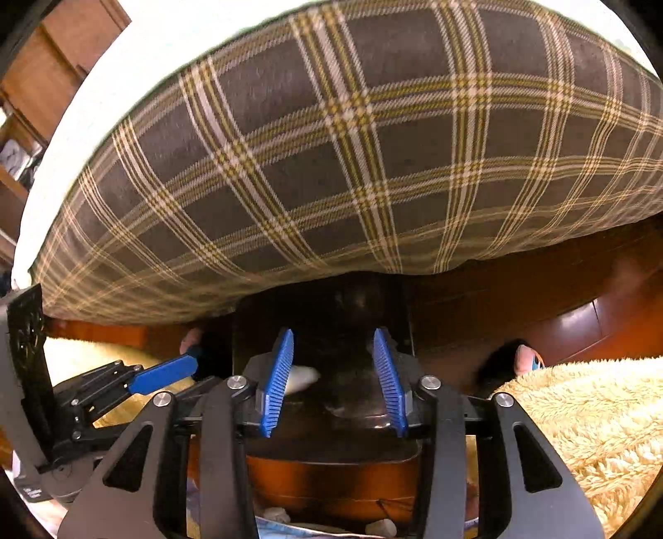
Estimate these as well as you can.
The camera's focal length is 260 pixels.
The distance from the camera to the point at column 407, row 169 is 8.3 centimeters.
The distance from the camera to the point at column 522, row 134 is 6.2 centimeters.
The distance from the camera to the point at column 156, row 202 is 8.6 centimeters.
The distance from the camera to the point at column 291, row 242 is 11.4 centimeters.
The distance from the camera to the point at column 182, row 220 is 9.5 centimeters.
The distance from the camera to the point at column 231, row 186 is 8.4 centimeters.
